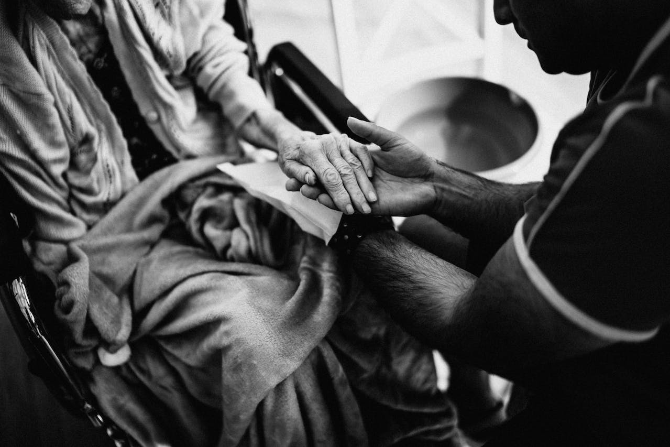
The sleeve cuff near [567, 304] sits 68.5 centimetres from the camera.
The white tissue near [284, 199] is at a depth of 96.3 centimetres.
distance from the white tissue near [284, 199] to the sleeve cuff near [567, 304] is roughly 41.8 centimetres
